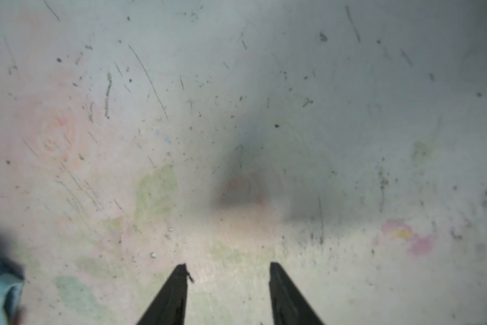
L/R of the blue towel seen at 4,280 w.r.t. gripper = left
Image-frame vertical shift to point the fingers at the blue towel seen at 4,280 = down
